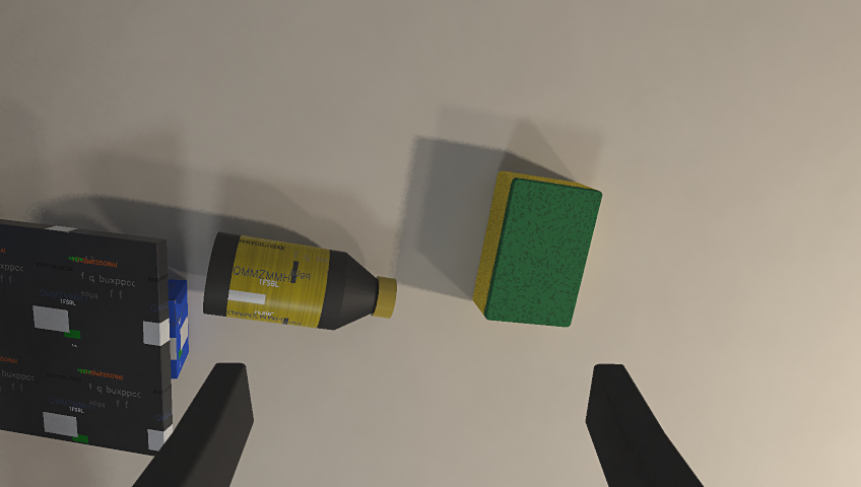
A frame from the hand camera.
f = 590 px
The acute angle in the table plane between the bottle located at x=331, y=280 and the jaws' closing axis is 12 degrees.
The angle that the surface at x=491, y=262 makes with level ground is 89 degrees.
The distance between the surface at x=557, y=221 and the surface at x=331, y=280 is 170 millimeters.
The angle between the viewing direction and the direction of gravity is 19 degrees.
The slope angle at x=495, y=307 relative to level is 0 degrees.
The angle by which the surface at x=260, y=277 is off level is 22 degrees.
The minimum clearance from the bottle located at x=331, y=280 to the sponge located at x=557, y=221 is 70 millimeters.
